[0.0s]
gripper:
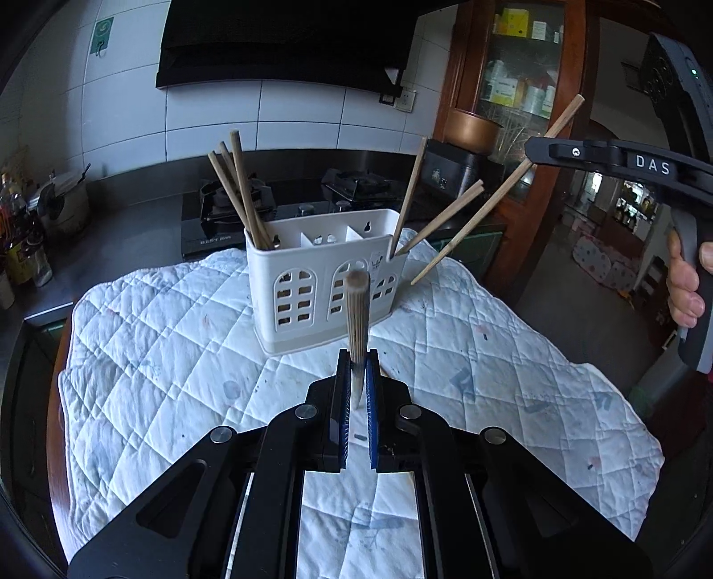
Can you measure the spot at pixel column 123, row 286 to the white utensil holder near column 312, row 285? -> 361 mm
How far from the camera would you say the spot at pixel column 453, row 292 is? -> 476 mm
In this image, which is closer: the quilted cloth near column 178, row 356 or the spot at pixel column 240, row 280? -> The quilted cloth near column 178, row 356
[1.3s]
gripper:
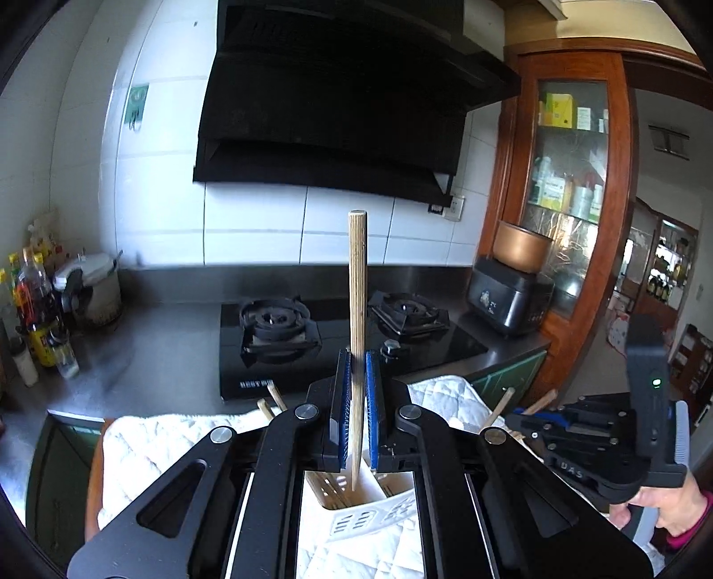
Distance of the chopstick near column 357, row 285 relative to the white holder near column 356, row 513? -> 227 mm
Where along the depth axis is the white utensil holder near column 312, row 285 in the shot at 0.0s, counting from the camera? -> 275 mm
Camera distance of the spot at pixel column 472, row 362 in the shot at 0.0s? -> 350 mm
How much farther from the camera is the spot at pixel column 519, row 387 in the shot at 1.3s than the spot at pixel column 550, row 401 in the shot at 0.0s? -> 592 mm
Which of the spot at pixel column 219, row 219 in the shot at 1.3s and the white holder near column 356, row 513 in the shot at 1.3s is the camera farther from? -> The spot at pixel column 219, row 219 in the shot at 1.3s
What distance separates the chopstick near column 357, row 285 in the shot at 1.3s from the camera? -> 106 mm
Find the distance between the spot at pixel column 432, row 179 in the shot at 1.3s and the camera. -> 951 mm
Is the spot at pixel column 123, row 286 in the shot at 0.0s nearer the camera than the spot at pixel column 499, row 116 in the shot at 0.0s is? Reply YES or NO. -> YES
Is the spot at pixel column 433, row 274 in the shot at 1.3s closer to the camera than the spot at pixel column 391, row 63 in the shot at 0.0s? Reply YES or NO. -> NO
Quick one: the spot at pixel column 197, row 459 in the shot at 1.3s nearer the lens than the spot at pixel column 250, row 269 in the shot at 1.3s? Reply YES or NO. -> YES
